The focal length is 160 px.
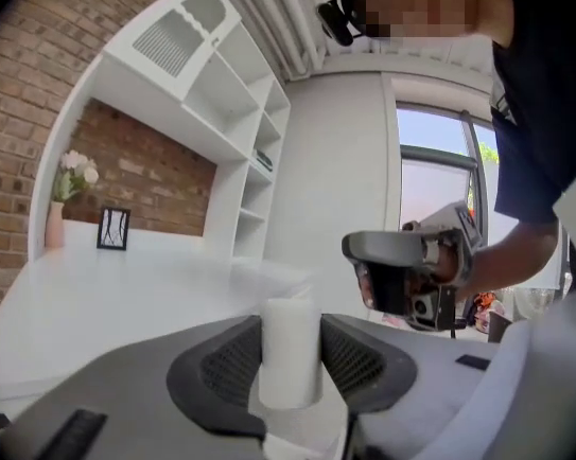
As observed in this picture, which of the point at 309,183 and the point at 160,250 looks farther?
the point at 309,183

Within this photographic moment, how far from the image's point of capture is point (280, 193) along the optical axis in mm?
1344

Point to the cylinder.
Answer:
(291,349)

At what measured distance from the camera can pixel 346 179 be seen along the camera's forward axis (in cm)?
117.9

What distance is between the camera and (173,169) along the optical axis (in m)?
0.706

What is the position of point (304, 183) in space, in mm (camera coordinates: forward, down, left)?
(1285, -382, -139)

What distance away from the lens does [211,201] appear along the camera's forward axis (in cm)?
85.1

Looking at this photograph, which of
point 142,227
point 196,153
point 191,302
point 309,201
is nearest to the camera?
point 191,302

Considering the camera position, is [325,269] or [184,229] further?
[325,269]

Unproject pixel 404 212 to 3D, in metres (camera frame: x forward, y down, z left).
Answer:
(1.308, -0.171, -1.102)

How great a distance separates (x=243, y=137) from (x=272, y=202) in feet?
2.064

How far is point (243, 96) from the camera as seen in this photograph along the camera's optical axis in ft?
2.341

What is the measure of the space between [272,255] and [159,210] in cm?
85.3

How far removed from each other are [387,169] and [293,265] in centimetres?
105.9

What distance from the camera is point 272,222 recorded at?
132.7cm

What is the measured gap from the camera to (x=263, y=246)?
41.50 inches

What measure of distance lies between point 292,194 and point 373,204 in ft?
2.119

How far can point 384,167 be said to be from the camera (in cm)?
109.1
